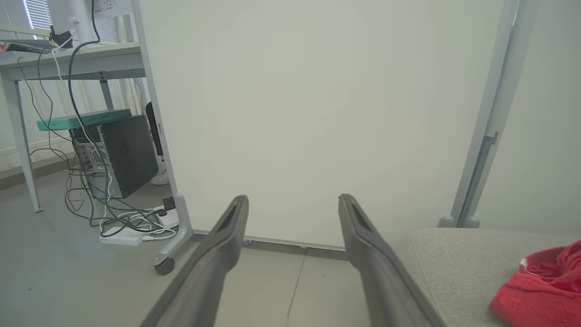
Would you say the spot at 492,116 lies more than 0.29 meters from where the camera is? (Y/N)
Y.
